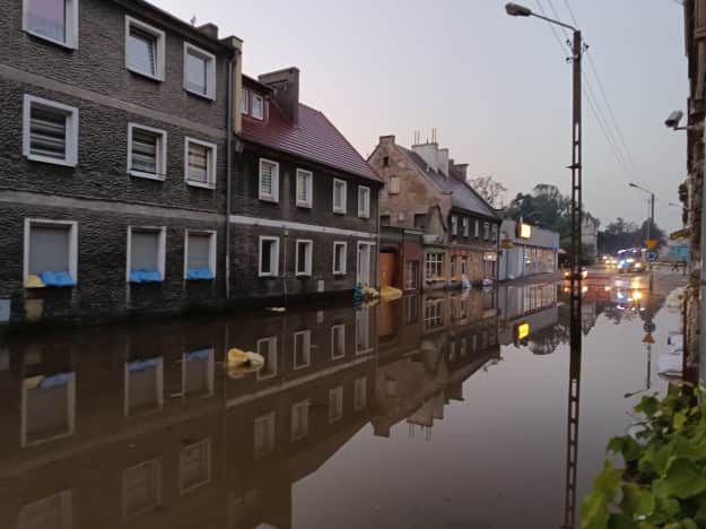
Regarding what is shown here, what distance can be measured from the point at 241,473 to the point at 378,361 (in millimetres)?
5557

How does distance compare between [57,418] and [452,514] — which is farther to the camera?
[57,418]

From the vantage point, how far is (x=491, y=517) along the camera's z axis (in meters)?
3.82

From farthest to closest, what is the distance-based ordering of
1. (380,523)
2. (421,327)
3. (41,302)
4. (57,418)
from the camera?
(421,327) > (41,302) > (57,418) > (380,523)

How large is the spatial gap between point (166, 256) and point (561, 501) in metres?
13.5

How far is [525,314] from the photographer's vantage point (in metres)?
19.0

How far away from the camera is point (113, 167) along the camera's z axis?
13.8 metres

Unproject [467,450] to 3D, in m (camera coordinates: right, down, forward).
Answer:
(1.21, 1.97, 5.25)

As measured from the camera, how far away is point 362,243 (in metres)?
24.8

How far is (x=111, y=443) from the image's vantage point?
16.4ft

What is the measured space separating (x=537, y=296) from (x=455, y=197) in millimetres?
11364

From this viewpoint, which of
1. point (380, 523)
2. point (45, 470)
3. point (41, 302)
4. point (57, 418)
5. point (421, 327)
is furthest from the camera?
point (421, 327)

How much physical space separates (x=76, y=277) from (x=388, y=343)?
322 inches

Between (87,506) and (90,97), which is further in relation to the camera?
(90,97)

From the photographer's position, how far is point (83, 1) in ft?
43.1

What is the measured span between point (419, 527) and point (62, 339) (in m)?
10.2

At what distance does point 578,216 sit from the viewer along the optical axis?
37.2 ft

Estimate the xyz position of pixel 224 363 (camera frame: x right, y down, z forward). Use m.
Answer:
(-2.29, 1.75, 8.78)

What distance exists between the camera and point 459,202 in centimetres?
3578

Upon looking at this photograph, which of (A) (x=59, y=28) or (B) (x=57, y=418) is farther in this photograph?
(A) (x=59, y=28)

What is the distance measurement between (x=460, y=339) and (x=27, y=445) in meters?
9.91

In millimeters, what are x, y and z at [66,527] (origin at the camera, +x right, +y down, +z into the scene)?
(-2006, 1836, 3459)

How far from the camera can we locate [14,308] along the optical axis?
11.5 metres
